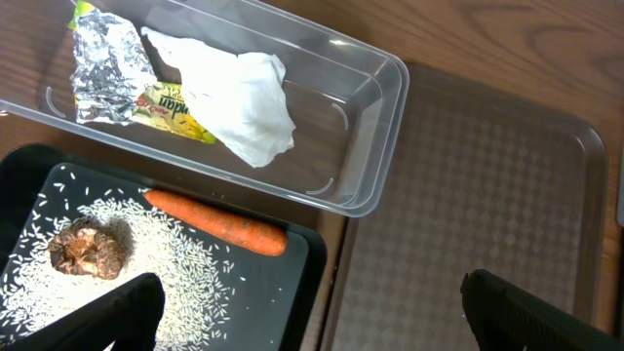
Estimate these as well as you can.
The separation between the fingertips and the black tray at (289, 272) measures 22.5 centimeters.
The separation between the fingertips and the carrot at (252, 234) measures 19.7 centimeters.
The separation between the fingertips and the foil wrapper measures 28.6 centimeters.
The separation between the fingertips and the white tissue measures 23.3 centimeters.
